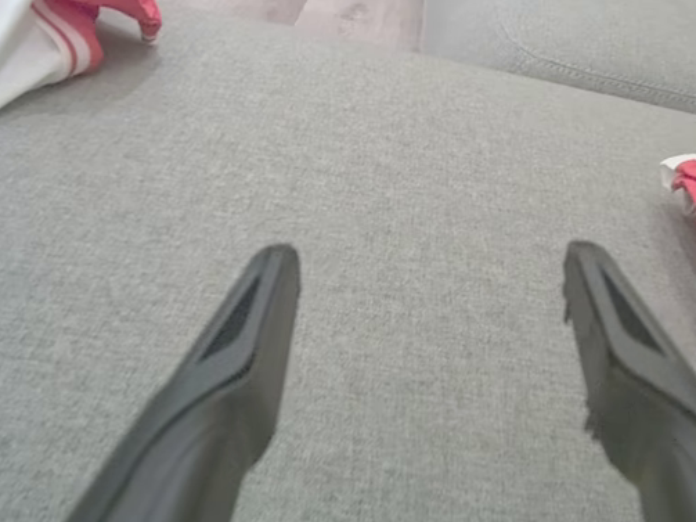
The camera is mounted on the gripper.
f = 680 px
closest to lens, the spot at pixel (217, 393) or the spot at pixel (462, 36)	the spot at pixel (217, 393)
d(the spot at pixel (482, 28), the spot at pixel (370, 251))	51.7 centimeters
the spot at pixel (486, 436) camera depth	19.8 centimeters
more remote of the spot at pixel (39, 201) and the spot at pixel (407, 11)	the spot at pixel (407, 11)
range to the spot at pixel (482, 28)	68.7 centimeters
